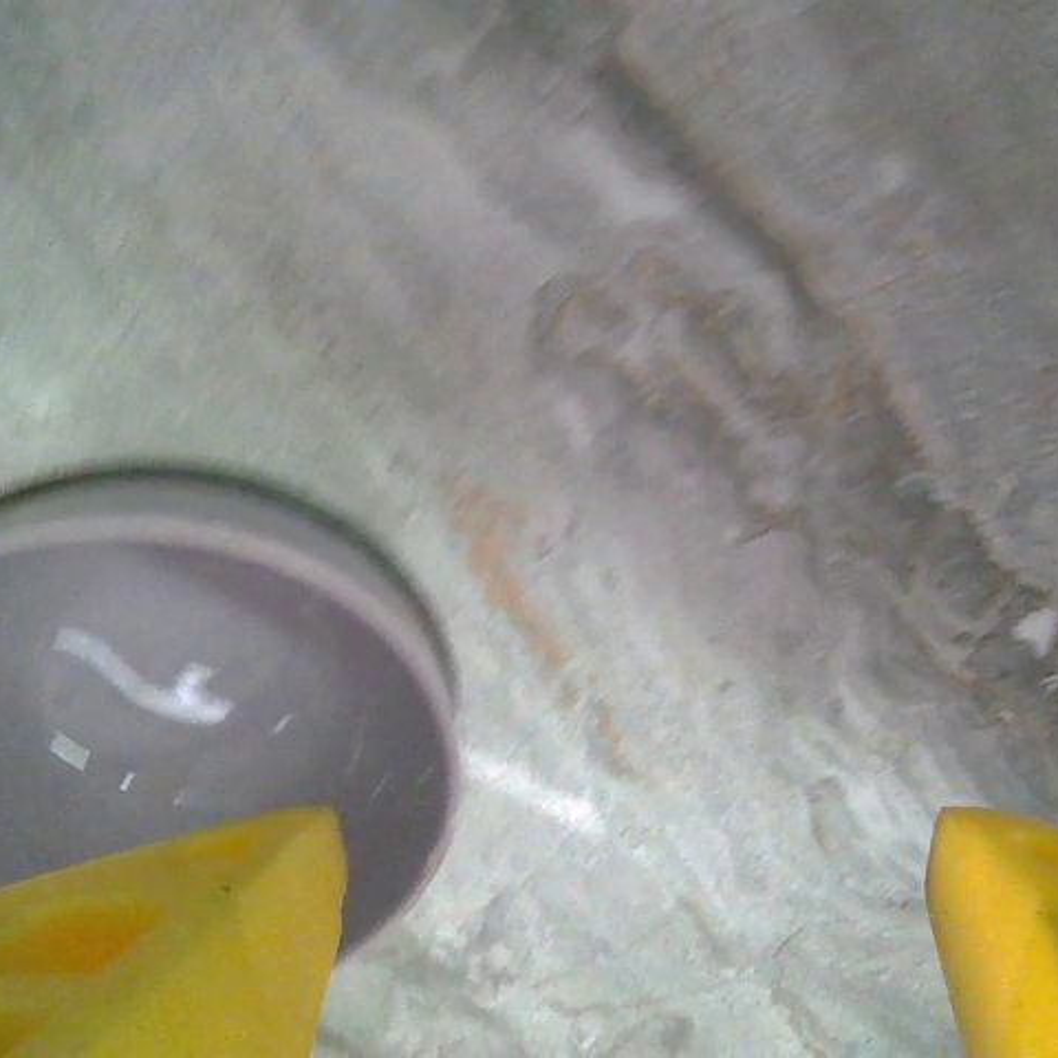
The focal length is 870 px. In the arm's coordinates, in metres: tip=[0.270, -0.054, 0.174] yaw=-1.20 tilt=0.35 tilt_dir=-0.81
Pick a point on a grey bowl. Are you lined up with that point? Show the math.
Grey bowl: at (159, 651)
Going straight down, the gripper lands at: (449, 485)
Offset right in the picture ≈ -0.071 m
Offset up in the picture ≈ -0.022 m
Picture right, in the arm's axes = (cos(yaw), sin(yaw)) = (cos(-1.20), sin(-1.20)) = (0.362, -0.932)
Picture up, in the arm's axes = (-sin(yaw), cos(yaw)) = (0.932, 0.362)
Move = offset right × picture right + offset up × picture up = -0.071 × (0.362, -0.932) + (-0.022) × (0.932, 0.362) = (-0.046, 0.058) m
Target = tip + move = (0.270, -0.054) + (-0.046, 0.058) = (0.224, 0.004) m
Length of the move = √((-0.046)² + 0.058²) = 0.074 m
Lined up (within 0.02 m)? 0.074 ≥ 0.02, so no
